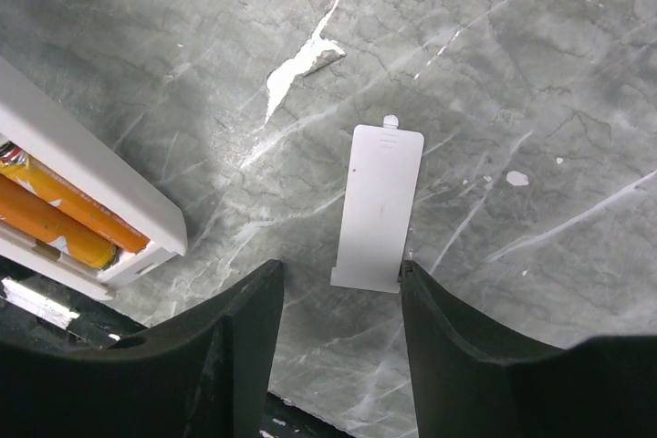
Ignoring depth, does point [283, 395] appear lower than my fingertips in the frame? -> Yes.
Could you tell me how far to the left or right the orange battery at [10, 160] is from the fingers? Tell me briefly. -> Should be 7 cm to the left.
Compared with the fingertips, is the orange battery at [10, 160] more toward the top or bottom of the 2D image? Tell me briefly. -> The orange battery at [10, 160] is closer to the top edge than the fingertips.
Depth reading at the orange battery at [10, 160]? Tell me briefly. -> 9 cm, roughly.
